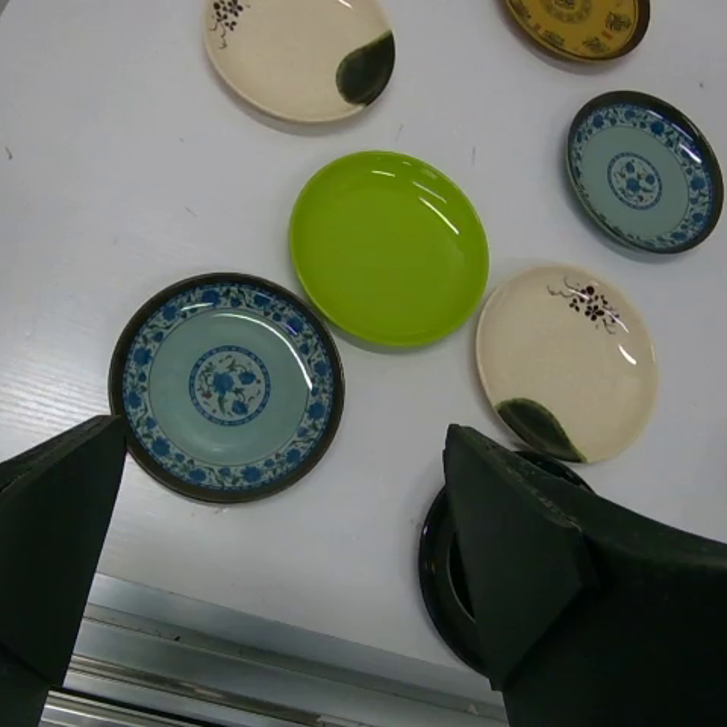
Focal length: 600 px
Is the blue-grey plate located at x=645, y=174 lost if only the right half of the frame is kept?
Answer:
no
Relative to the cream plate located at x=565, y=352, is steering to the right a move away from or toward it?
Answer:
toward
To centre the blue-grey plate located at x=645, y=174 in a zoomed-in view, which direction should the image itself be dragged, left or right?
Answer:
left
